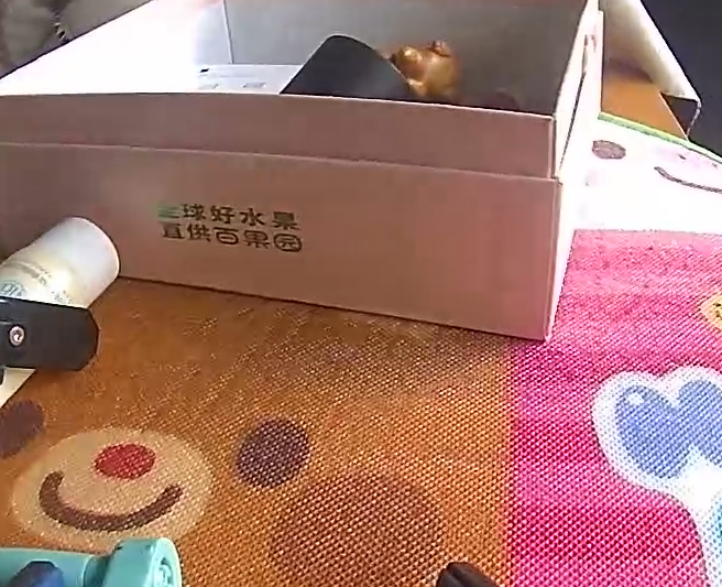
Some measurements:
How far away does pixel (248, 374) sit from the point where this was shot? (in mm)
roughly 231 millimeters

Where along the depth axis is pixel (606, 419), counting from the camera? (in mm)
roughly 209 millimeters

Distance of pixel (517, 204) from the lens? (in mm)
roughly 217 millimeters

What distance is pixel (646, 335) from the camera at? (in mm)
roughly 237 millimeters

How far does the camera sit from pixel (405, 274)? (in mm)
roughly 239 millimeters

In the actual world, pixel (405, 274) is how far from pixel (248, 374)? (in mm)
roughly 54 millimeters

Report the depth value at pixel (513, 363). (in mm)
roughly 230 millimeters

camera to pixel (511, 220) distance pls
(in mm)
roughly 220 millimeters

